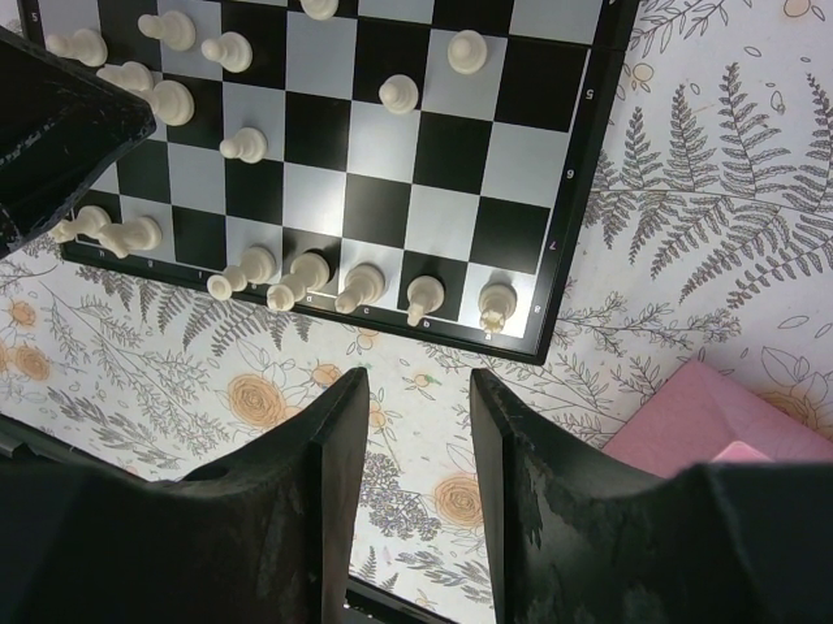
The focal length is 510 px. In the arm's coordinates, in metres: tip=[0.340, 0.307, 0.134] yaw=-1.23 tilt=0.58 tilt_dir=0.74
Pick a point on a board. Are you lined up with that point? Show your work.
Board: at (464, 191)
Where the gripper would land: (471, 286)
Gap right in the picture ≈ -0.004 m
Gap up in the picture ≈ 0.044 m
Picture right, in the arm's axes = (cos(yaw), sin(yaw)) = (cos(-1.23), sin(-1.23)) = (0.334, -0.942)
Picture up, in the arm's axes = (-sin(yaw), cos(yaw)) = (0.942, 0.334)
Move = gap right × picture right + gap up × picture up = -0.004 × (0.334, -0.942) + 0.044 × (0.942, 0.334) = (0.040, 0.018) m
Target = tip + move = (0.340, 0.307) + (0.040, 0.018) = (0.380, 0.325) m
Distance to move = √(0.040² + 0.018²) = 0.044 m
Lined up (within 0.02 m)? 0.044 ≥ 0.02, so no
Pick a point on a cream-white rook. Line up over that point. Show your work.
Cream-white rook: at (175, 29)
Where the gripper would land: (471, 286)
Gap right in the picture ≈ -0.129 m
Gap up in the picture ≈ 0.114 m
Picture right, in the arm's axes = (cos(yaw), sin(yaw)) = (cos(-1.23), sin(-1.23)) = (0.334, -0.942)
Picture up, in the arm's axes = (-sin(yaw), cos(yaw)) = (0.942, 0.334)
Move = gap right × picture right + gap up × picture up = -0.129 × (0.334, -0.942) + 0.114 × (0.942, 0.334) = (0.064, 0.160) m
Target = tip + move = (0.340, 0.307) + (0.064, 0.160) = (0.404, 0.467) m
Distance to move = √(0.064² + 0.160²) = 0.172 m
Lined up before the move (within 0.02 m)? 0.172 ≥ 0.02, so no
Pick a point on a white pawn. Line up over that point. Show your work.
White pawn: at (85, 46)
Where the gripper would land: (471, 286)
Gap right in the picture ≈ -0.180 m
Gap up in the picture ≈ 0.109 m
Picture right, in the arm's axes = (cos(yaw), sin(yaw)) = (cos(-1.23), sin(-1.23)) = (0.334, -0.942)
Picture up, in the arm's axes = (-sin(yaw), cos(yaw)) = (0.942, 0.334)
Move = gap right × picture right + gap up × picture up = -0.180 × (0.334, -0.942) + 0.109 × (0.942, 0.334) = (0.043, 0.206) m
Target = tip + move = (0.340, 0.307) + (0.043, 0.206) = (0.383, 0.513) m
Distance to move = √(0.043² + 0.206²) = 0.210 m
Lined up before the move (within 0.02 m)? 0.210 ≥ 0.02, so no
